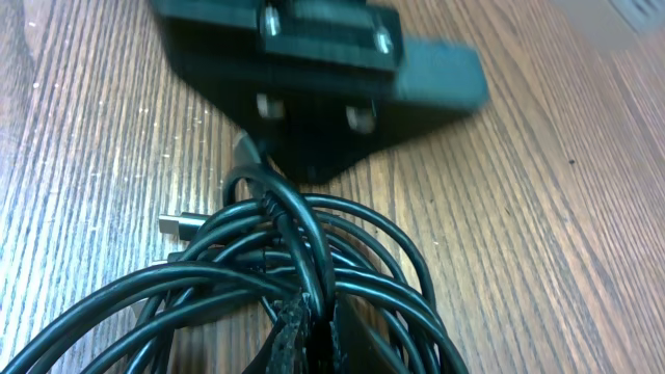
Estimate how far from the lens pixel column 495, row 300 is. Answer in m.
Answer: ~0.162 meters.
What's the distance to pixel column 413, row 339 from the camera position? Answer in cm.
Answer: ~12.5 centimeters.
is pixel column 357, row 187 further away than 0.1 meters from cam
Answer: Yes.
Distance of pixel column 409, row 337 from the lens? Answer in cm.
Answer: ~12.4 centimeters.
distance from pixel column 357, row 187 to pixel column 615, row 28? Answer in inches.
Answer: ~11.7 inches.
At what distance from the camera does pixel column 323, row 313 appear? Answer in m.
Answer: ~0.082 meters.
